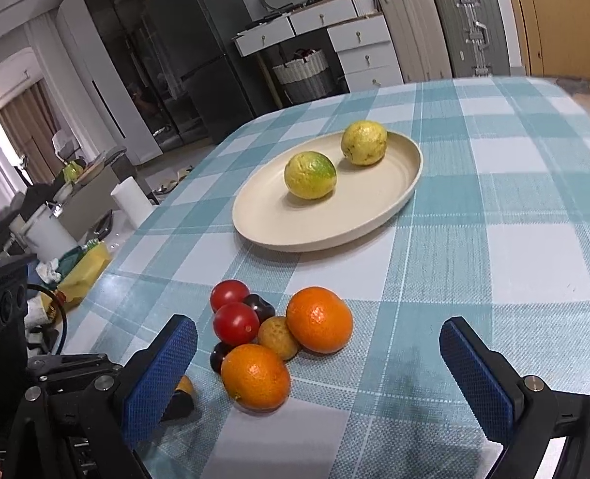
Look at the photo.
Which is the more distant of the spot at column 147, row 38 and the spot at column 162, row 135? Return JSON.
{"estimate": "spot at column 162, row 135"}
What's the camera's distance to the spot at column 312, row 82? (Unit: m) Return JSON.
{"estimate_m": 1.9}
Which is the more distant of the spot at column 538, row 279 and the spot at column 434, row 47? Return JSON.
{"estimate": "spot at column 434, row 47"}
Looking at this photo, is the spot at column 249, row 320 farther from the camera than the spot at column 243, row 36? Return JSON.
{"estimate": false}
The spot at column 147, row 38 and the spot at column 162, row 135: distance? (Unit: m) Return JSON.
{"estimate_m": 1.1}
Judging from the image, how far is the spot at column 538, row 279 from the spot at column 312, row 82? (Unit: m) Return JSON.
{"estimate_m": 2.0}
